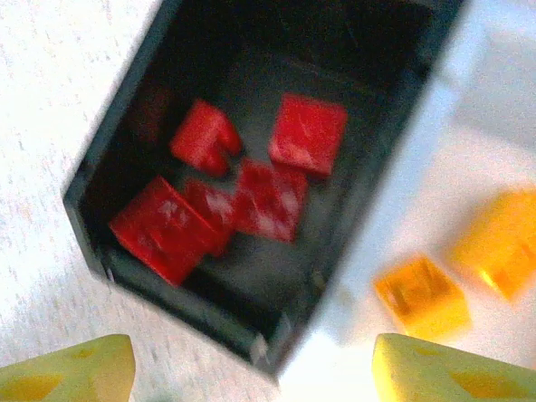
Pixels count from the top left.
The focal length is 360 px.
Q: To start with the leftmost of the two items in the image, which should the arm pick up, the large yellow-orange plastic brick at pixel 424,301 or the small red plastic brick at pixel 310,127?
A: The small red plastic brick.
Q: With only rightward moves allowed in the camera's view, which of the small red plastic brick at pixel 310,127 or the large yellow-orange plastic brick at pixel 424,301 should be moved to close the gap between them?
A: The small red plastic brick.
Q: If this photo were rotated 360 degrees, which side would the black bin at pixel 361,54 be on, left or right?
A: Right.
